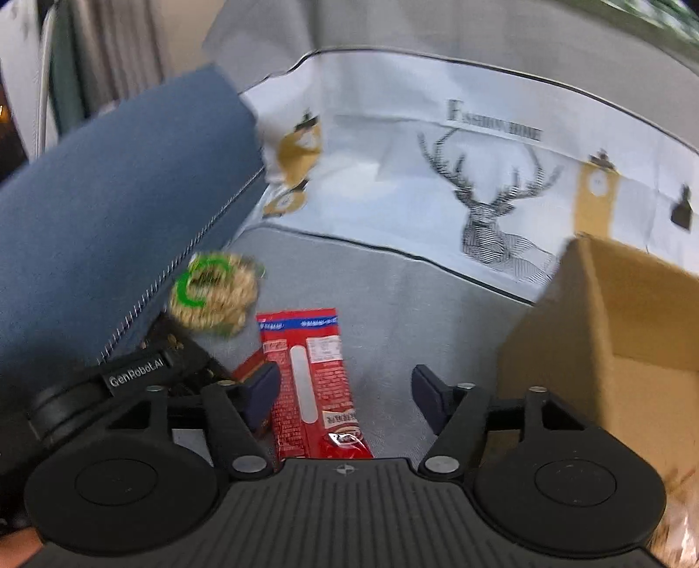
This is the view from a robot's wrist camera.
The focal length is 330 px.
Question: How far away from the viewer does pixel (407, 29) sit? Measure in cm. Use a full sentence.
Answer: From the lens, pixel (407, 29) is about 29.5 centimetres away.

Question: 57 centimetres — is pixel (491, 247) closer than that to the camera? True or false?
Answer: True

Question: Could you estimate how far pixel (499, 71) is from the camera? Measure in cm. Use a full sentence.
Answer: Seen from the camera, pixel (499, 71) lies at a depth of 29.6 centimetres.

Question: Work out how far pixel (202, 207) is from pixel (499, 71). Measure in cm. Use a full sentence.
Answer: A straight line from pixel (202, 207) to pixel (499, 71) would be 37.4 centimetres long.

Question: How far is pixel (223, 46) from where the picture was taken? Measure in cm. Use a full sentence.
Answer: The distance from the camera to pixel (223, 46) is 32.4 centimetres.

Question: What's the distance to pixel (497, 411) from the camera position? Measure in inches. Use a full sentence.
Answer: From the lens, pixel (497, 411) is about 3.2 inches away.

